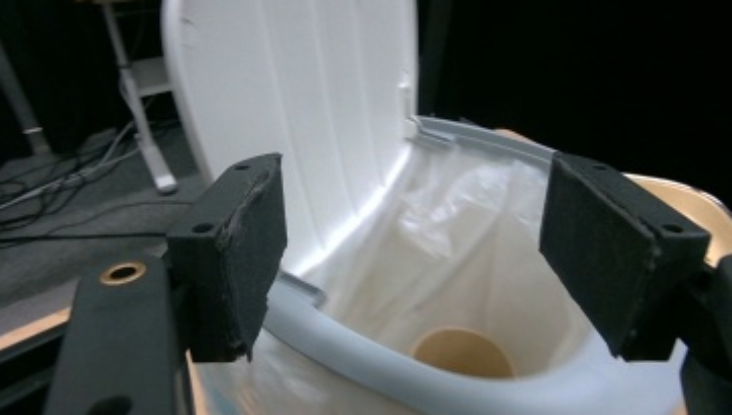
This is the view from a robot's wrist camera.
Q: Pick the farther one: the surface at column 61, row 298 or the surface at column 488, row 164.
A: The surface at column 61, row 298
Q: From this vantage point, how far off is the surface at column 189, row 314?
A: Approximately 7.5 cm
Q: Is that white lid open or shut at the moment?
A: Open
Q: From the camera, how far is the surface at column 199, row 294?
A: Approximately 7.6 cm
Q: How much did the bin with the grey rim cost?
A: I can't tell what the bin cost from a photo.
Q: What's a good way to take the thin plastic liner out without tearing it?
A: Loosen it gently all around the rim, gather the top edges together and lift it straight up slowly.
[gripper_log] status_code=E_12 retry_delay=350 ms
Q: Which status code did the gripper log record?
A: The gripper log recorded status code E_12.
